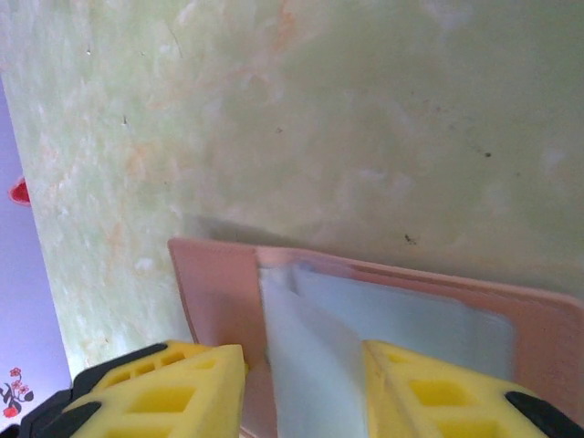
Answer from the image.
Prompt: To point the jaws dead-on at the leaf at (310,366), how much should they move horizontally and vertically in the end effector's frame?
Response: Shift 0.4 centimetres to the right and 3.8 centimetres down.

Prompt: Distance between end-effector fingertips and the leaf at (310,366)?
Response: Close to 5.0 centimetres.

